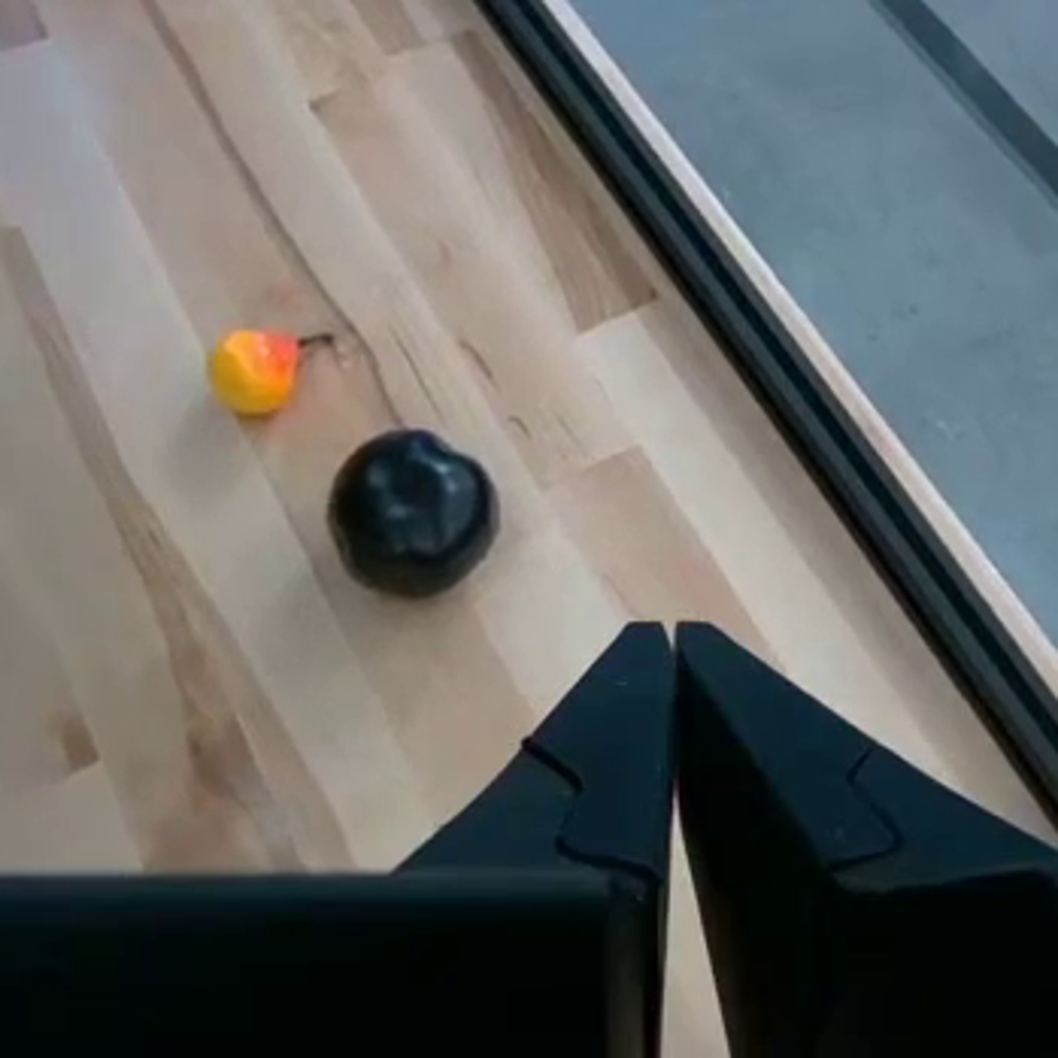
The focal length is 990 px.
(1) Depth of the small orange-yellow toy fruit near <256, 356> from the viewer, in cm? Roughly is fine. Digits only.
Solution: 36
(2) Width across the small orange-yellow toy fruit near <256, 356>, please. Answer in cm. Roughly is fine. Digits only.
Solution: 3
